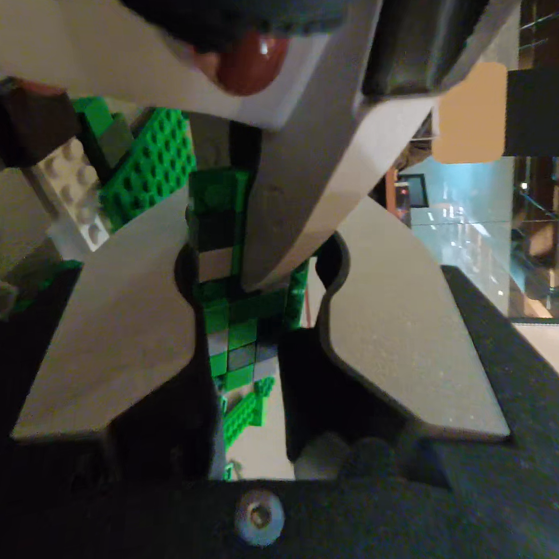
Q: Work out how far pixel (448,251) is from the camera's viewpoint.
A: 394.5 cm, roughly.
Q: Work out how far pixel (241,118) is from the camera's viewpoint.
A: 6.3 cm, roughly.
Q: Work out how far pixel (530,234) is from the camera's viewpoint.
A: 375.1 cm, roughly.
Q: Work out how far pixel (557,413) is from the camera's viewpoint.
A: 7.0 cm, roughly.
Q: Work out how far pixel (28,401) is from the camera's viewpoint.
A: 6.9 cm, roughly.
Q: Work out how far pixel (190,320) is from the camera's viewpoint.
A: 8.2 cm, roughly.
